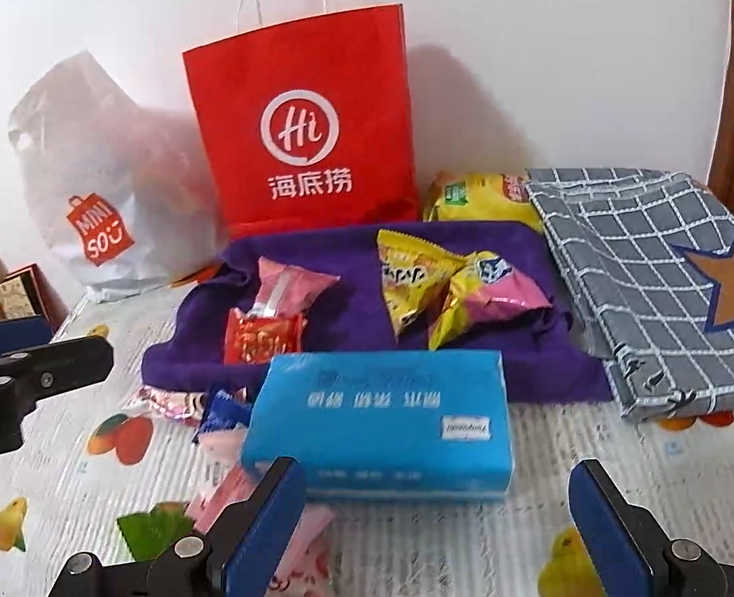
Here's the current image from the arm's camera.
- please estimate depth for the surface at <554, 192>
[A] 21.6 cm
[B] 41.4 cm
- B
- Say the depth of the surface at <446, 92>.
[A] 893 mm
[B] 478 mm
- B
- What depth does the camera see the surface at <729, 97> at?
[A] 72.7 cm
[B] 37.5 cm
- B
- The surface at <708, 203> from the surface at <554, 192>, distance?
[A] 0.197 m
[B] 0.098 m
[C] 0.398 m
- A
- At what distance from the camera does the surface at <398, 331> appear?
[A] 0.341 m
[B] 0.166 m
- A
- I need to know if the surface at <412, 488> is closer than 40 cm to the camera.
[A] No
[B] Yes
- B
